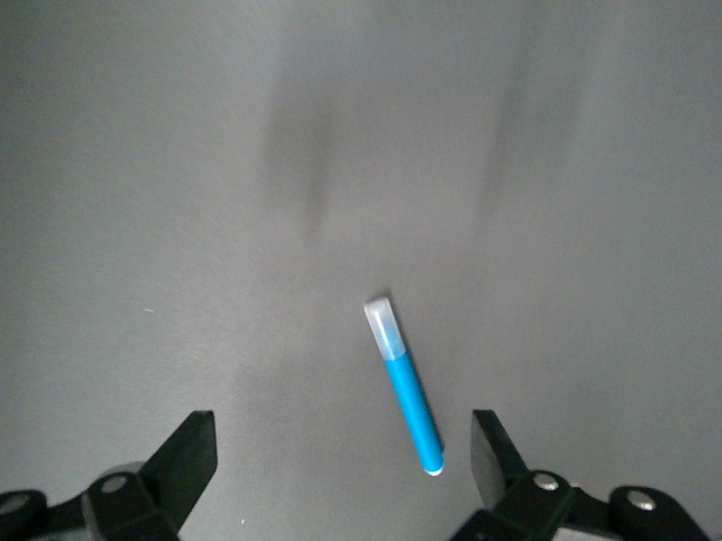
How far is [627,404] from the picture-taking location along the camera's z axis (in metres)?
0.306

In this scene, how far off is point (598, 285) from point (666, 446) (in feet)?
0.496

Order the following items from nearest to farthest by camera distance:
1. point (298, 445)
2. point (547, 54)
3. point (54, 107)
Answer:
point (54, 107) → point (547, 54) → point (298, 445)

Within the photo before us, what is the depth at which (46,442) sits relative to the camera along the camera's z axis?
0.257 meters

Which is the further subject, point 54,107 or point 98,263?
point 98,263

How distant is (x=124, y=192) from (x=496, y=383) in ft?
0.816

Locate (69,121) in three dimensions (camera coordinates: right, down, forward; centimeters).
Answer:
(-14.4, -7.4, 21.1)

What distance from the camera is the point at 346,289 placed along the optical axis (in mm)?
255

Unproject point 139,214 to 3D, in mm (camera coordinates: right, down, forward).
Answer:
(-118, -30, 228)

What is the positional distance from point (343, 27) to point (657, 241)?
0.227m

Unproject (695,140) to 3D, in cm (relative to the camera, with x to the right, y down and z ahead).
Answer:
(19.6, -7.8, 25.5)

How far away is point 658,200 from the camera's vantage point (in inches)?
10.38

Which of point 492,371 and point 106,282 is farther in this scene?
point 492,371

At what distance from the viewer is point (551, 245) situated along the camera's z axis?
264mm

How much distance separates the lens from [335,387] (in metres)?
0.272

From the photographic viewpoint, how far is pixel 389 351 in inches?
10.28

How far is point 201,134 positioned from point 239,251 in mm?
64

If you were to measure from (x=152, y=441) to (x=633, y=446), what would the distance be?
33.3 cm

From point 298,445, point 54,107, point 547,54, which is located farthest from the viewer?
point 298,445

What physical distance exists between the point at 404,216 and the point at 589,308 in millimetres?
138

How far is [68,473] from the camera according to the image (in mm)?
264

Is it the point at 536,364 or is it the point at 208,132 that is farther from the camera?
the point at 536,364

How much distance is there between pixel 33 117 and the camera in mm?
208
